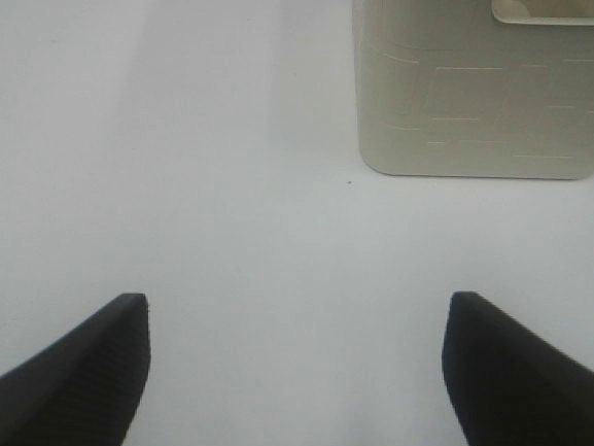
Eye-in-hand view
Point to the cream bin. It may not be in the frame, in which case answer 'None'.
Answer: (461, 102)
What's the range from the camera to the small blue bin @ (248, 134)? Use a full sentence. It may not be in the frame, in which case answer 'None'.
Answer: None
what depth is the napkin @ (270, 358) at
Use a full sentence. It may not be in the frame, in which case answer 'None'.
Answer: None
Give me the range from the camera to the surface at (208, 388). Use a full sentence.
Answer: The camera is separated from the surface at (208, 388) by 34.5 cm.
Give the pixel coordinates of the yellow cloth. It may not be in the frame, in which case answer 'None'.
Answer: None
